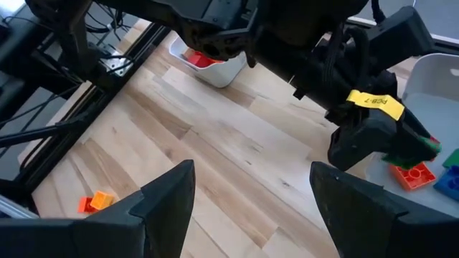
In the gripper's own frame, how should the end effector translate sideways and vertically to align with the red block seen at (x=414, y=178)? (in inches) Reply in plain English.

To center the red block seen at (x=414, y=178) on the tool axis, the gripper moves 8.9 inches right and 4.2 inches down.

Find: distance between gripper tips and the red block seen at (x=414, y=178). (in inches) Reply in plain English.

The straight-line distance between the gripper tips and the red block seen at (x=414, y=178) is 11.7 inches.

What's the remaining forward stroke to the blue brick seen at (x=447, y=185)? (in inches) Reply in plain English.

For the fingertips to be even with the blue brick seen at (x=447, y=185), the arm must advance 5.7 inches.

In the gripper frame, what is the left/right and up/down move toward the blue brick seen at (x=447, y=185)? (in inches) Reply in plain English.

In the gripper frame, pointing the fingers straight at the blue brick seen at (x=447, y=185) calls for a shift of 9.9 inches right and 4.2 inches down.

